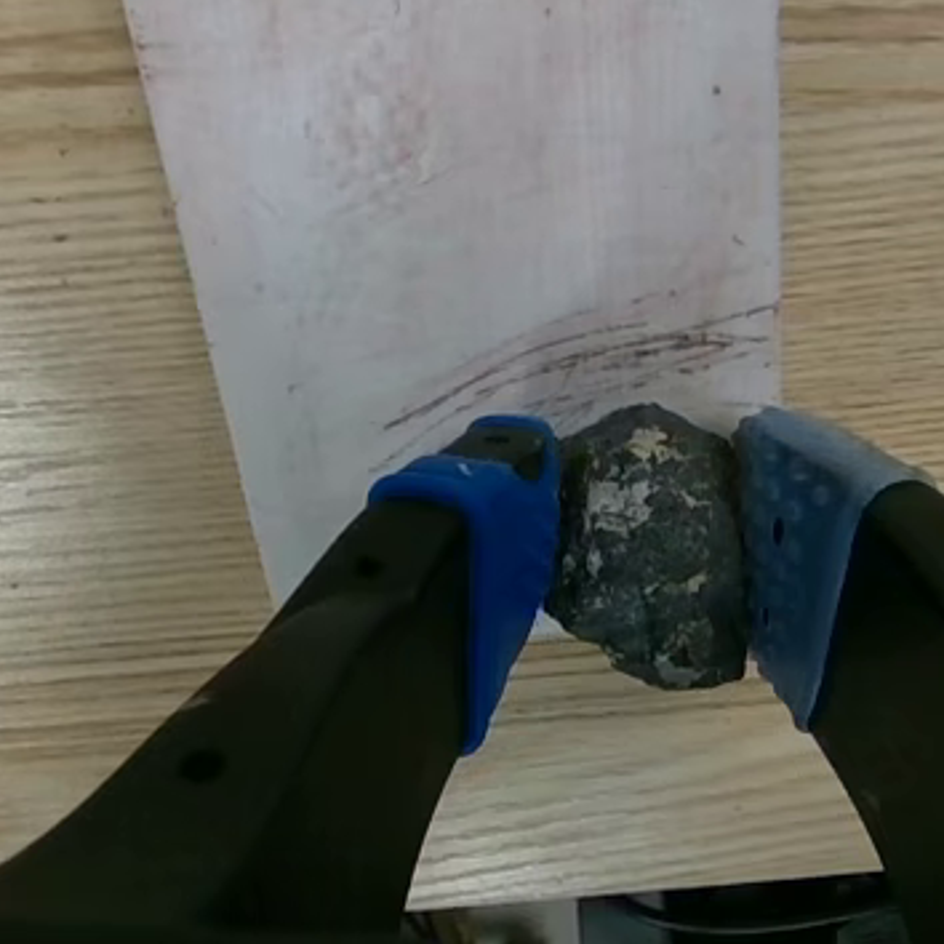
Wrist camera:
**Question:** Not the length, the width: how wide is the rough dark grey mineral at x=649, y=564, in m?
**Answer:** From the image, the width of the rough dark grey mineral at x=649, y=564 is estimated at 0.022 m.

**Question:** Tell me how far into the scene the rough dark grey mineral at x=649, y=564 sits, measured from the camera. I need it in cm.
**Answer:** The distance from the camera to the rough dark grey mineral at x=649, y=564 is 12.3 cm.

